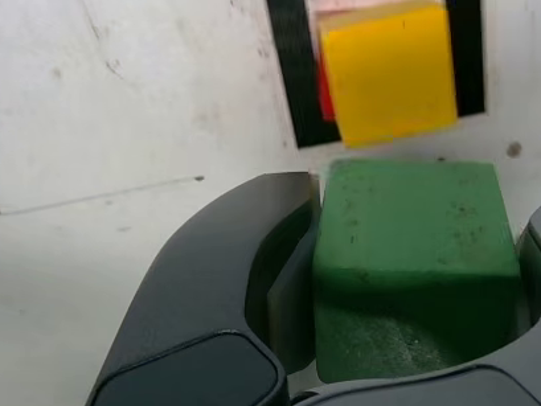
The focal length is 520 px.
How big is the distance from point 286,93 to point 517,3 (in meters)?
0.12

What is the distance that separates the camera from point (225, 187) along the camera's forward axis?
27.7cm

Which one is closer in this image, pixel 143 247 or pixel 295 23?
pixel 295 23

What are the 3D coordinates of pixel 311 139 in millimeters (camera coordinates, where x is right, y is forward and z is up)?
(21, 266, 32)

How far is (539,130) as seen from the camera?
0.26m

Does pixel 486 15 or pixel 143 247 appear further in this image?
pixel 143 247

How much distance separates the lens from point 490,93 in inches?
10.00

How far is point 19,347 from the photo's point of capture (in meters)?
0.32

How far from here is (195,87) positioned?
25.7 centimetres

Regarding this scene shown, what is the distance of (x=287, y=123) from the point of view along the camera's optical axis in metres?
0.26

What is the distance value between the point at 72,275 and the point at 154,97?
0.12m

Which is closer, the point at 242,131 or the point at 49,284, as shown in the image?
the point at 242,131

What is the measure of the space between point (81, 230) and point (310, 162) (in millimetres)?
130

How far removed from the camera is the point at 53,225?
28.7 cm

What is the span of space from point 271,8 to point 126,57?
7.2cm

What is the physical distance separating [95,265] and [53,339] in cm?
6.2

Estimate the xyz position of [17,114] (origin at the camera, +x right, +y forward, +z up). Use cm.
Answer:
(-12.3, 26.4, 4.3)

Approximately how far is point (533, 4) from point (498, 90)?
1.59 inches

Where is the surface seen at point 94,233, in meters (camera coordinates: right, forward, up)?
(-0.096, 0.289, -0.017)

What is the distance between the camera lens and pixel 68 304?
0.31m

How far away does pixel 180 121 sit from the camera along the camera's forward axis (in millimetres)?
263
